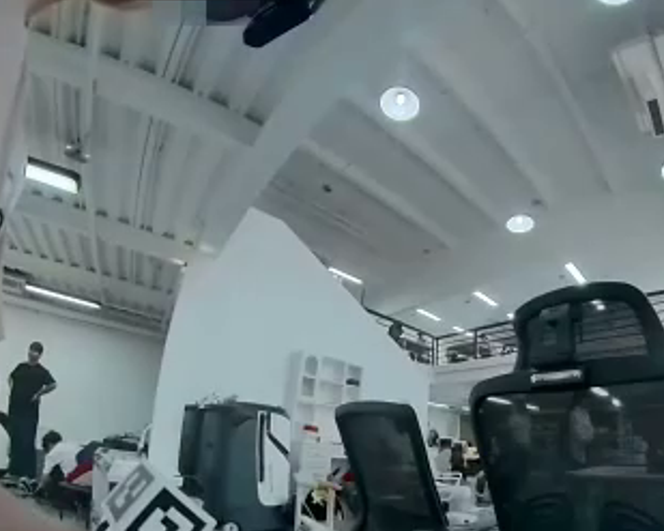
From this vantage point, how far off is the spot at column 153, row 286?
4586 millimetres
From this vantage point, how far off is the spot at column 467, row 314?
5979 millimetres
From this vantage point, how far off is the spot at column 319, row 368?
3990 millimetres
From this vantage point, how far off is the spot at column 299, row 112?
1728 millimetres
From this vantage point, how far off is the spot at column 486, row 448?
557 millimetres
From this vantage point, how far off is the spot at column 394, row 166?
5143 millimetres
